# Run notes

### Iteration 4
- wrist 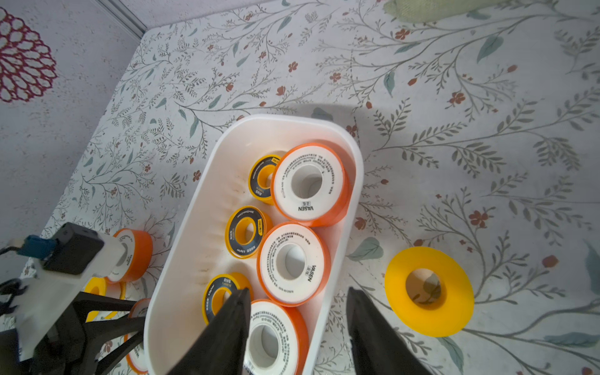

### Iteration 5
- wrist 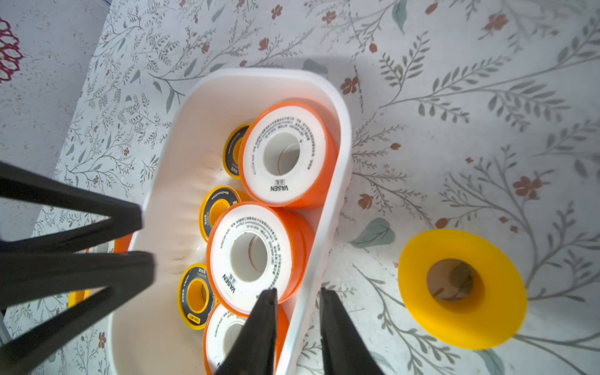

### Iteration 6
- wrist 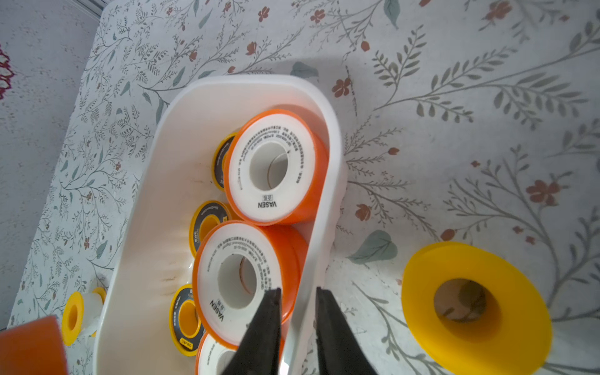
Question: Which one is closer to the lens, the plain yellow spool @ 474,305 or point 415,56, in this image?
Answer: plain yellow spool @ 474,305

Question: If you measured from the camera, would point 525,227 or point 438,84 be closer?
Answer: point 525,227

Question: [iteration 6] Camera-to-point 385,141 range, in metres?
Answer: 0.158

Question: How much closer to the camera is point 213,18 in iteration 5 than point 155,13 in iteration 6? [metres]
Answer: 0.058

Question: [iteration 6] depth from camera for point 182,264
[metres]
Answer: 0.207

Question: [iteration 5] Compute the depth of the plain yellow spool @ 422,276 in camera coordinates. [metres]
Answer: 0.124

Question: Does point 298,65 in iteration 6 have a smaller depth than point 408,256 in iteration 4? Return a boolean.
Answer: False

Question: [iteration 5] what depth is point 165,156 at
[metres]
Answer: 0.186

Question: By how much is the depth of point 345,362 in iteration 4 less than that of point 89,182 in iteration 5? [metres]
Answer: 0.194

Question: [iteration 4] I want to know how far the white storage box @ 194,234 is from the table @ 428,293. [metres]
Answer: 0.235

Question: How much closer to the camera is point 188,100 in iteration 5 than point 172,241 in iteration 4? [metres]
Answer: 0.123

